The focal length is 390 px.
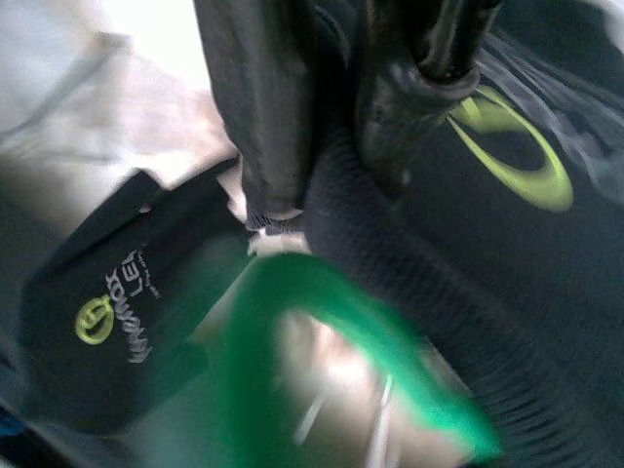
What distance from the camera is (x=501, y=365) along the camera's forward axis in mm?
65

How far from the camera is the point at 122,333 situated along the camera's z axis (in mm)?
728

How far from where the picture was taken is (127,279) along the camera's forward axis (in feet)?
2.350

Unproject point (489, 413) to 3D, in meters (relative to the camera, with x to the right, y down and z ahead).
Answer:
(0.030, 0.030, 0.066)

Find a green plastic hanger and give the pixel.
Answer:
(330, 291)

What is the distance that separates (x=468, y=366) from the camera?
6.7 centimetres

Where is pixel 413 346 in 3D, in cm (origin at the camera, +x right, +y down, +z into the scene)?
(1.8, 1.9, 7.0)

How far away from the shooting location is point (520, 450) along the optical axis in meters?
0.069

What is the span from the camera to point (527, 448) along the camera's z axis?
0.228 ft

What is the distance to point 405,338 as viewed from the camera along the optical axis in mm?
71

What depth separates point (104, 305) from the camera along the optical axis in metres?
0.693
